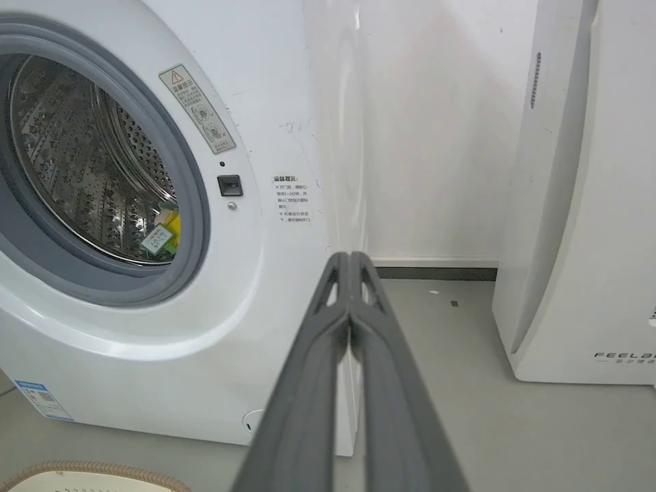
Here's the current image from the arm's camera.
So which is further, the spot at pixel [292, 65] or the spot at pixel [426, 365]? spot at pixel [426, 365]
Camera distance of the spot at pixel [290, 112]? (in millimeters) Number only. 278
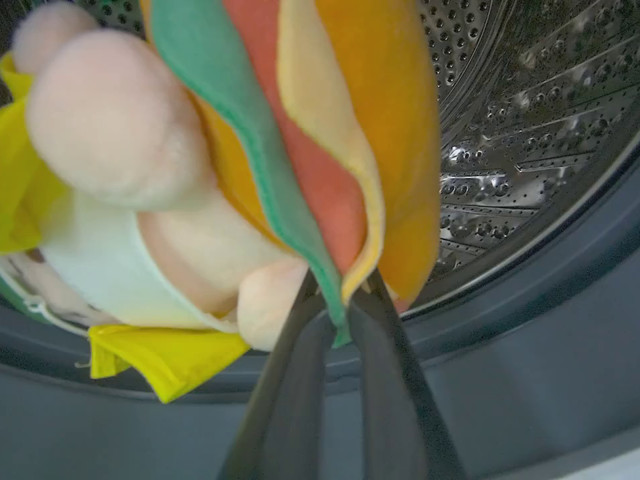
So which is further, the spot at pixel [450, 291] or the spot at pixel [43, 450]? spot at pixel [450, 291]
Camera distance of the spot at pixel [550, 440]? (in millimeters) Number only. 107
